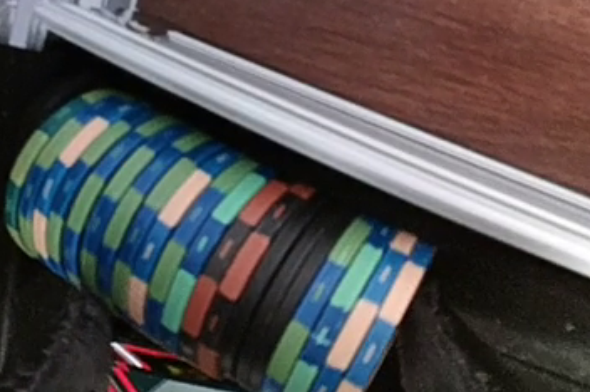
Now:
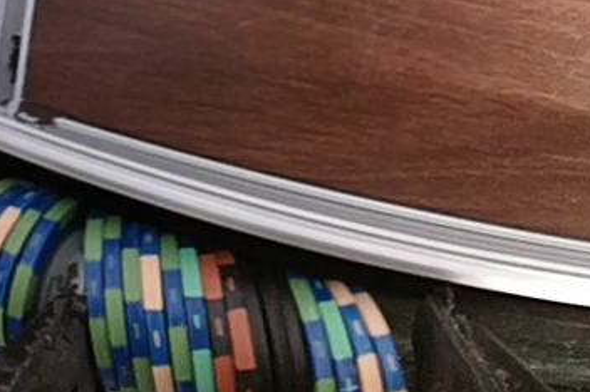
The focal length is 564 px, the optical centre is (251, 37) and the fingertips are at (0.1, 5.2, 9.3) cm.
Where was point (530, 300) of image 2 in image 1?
out of view
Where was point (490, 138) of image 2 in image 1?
out of view
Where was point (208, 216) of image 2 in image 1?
[302, 147]
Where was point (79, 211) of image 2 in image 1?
[174, 130]
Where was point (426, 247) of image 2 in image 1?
[552, 224]
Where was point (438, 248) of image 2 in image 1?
[565, 228]
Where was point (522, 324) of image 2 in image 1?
out of view
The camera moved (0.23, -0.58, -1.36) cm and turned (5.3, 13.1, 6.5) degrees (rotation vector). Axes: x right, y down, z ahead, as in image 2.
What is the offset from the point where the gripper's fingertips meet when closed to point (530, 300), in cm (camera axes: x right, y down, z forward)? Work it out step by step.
Same point in image 1: out of view, so can't triangulate
Depth ≈ 10.4 cm
Right of the camera ≈ 6.1 cm
Down from the camera ≈ 5.8 cm
From the fingertips = (right, down, depth) - fingertips = (6.1, 5.8, 10.4) - (0.1, 5.2, 9.3) = (6.0, 0.6, 1.1) cm
Is that point where the fingertips would close? no
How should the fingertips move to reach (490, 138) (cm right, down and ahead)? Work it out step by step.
Same point in image 1: out of view, so can't triangulate
Depth ≈ 11.3 cm
Right of the camera ≈ 5.2 cm
Down from the camera ≈ 2.2 cm
From the fingertips = (right, down, depth) - fingertips = (5.2, 2.2, 11.3) - (0.1, 5.2, 9.3) = (5.1, -3.0, 2.0) cm
Is that point where the fingertips would close? no
